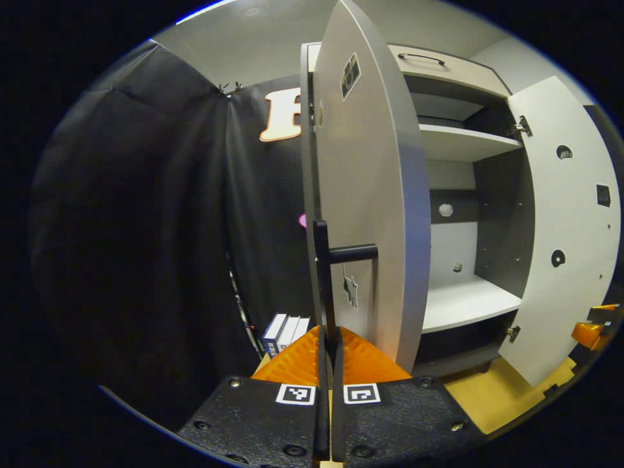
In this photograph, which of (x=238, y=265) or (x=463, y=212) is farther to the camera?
(x=238, y=265)

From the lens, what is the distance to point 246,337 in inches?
29.55

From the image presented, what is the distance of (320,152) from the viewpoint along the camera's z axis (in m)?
0.271

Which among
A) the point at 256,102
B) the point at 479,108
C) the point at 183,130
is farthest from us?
the point at 256,102

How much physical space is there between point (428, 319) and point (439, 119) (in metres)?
0.681

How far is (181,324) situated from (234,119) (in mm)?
923

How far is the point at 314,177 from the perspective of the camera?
0.979 feet

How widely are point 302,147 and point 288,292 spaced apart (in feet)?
2.175

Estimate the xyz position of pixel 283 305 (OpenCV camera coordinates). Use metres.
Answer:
(-0.126, 0.339, 0.816)

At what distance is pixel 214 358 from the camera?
0.535m

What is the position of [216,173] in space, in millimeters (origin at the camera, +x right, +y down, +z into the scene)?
(-378, -267, 719)

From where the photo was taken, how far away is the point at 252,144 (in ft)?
2.488

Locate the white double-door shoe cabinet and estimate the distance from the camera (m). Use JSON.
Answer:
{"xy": [462, 162], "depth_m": 0.503}

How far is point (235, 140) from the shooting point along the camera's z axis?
767 mm

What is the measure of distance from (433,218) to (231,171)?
781 millimetres

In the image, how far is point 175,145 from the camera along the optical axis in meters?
0.482

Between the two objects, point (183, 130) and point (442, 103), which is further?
point (183, 130)

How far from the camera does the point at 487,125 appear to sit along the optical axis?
352mm
